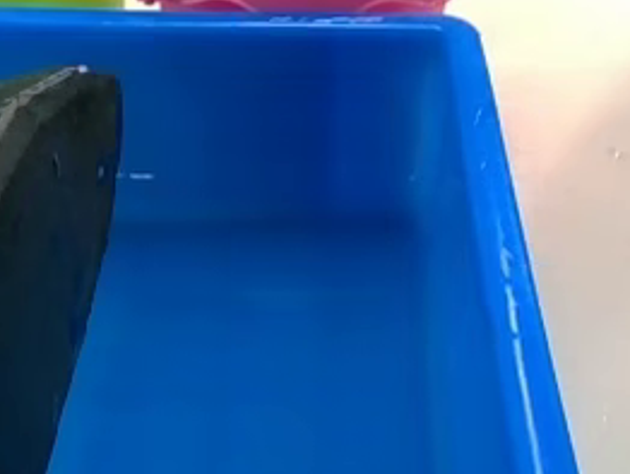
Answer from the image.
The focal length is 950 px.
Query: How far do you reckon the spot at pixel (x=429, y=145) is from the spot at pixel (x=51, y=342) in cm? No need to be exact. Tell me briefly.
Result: Best guess: 20 cm.
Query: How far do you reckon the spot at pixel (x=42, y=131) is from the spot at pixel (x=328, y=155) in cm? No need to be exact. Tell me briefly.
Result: Best guess: 21 cm.
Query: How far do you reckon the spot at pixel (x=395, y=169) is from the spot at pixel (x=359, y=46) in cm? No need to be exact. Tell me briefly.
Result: Best guess: 4 cm.
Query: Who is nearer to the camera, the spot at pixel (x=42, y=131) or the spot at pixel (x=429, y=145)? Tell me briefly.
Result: the spot at pixel (x=42, y=131)
